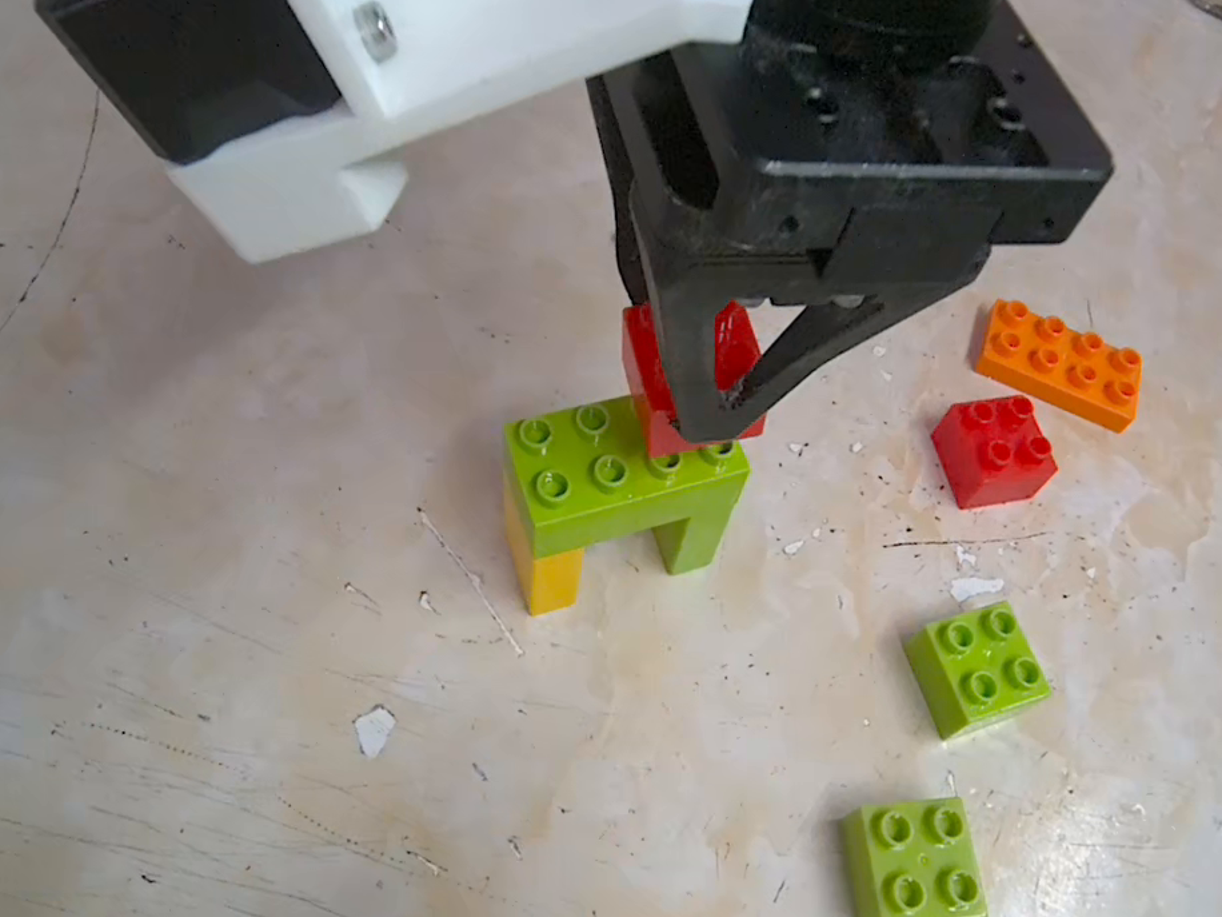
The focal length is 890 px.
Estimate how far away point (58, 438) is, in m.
0.284
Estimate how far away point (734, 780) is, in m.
0.272
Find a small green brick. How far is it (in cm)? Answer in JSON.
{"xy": [915, 869], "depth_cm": 25.0}
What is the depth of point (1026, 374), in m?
0.353
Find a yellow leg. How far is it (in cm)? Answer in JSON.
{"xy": [550, 574], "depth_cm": 26.5}
